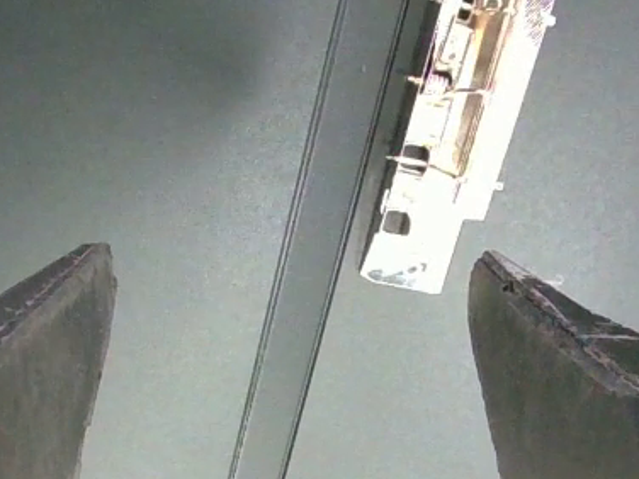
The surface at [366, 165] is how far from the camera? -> Looks like 23.0 cm.
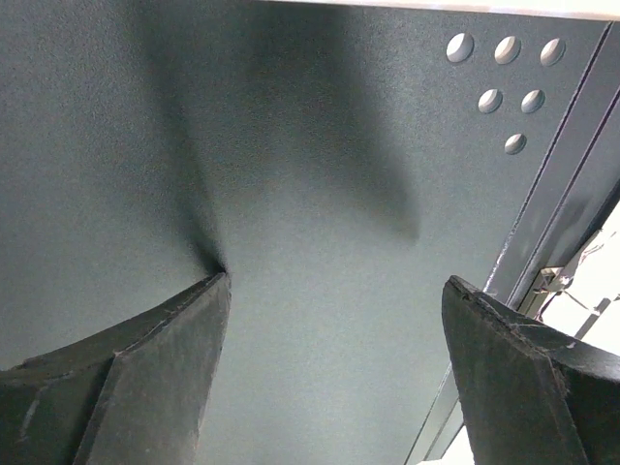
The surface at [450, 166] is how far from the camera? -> Looks like 13.8 cm.
